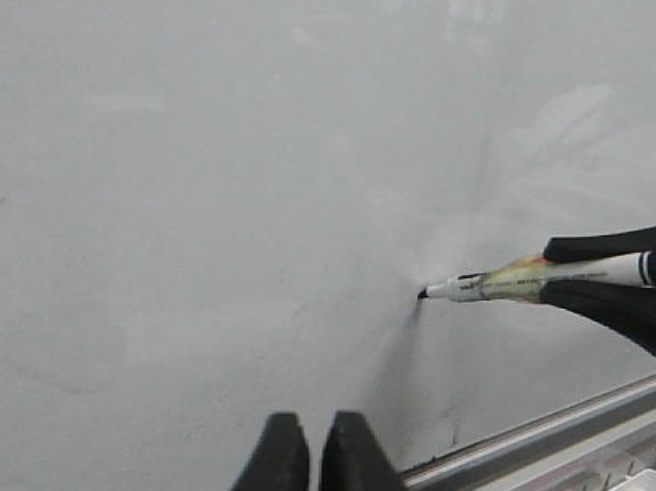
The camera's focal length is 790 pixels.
the camera and the spot at pixel (5, 45) more than 30 centimetres apart? Answer yes or no.
No.
how far apart the spot at pixel (492, 2) and the spot at pixel (626, 197)
I'd say 21.8 centimetres.
how far away is the spot at pixel (626, 197) from the camera in this shot
Looks like 55.0 centimetres.
Estimate depth: the spot at pixel (391, 445).
Maybe 47.8 centimetres.
